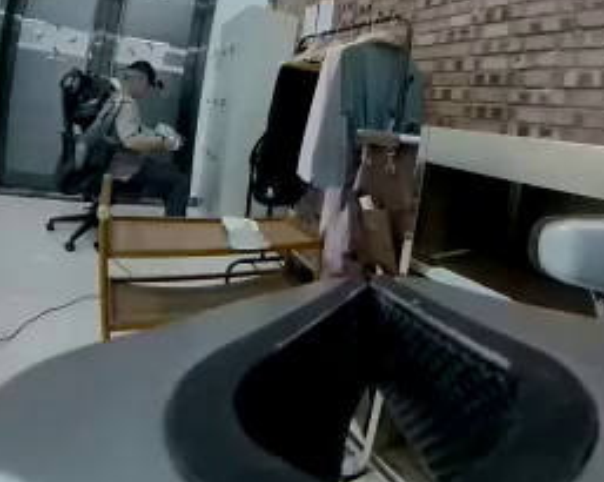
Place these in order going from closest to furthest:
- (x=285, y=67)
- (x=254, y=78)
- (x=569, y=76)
1. (x=569, y=76)
2. (x=285, y=67)
3. (x=254, y=78)

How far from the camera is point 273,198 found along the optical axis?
7.018 feet

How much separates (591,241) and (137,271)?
2.509m

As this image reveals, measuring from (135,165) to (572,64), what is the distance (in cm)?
254.4

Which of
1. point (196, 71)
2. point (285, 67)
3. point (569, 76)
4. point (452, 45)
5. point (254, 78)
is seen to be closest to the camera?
point (569, 76)

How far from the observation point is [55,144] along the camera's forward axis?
3126 mm

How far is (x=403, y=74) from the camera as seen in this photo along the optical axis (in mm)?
1177

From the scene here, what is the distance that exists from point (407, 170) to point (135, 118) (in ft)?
6.901

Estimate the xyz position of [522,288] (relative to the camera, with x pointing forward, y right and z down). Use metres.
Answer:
(0.727, 0.476, 0.131)

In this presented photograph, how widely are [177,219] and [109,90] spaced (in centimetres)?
159.4

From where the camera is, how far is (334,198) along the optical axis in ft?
4.605

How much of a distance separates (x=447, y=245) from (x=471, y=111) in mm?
621

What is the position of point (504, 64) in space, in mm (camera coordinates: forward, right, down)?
(1009, 713, -583)

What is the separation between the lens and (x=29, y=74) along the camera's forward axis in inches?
108.65

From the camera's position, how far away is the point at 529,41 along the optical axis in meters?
0.900

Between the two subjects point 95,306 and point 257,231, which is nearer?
point 257,231

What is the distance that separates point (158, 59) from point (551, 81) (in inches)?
138.84

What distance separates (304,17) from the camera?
2.375 metres

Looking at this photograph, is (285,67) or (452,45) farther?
(285,67)

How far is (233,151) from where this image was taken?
2.663 metres

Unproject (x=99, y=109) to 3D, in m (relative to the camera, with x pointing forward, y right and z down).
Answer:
(2.205, -1.410, -0.798)

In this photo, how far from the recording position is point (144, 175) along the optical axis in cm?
247.4

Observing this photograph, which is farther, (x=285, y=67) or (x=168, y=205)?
(x=168, y=205)
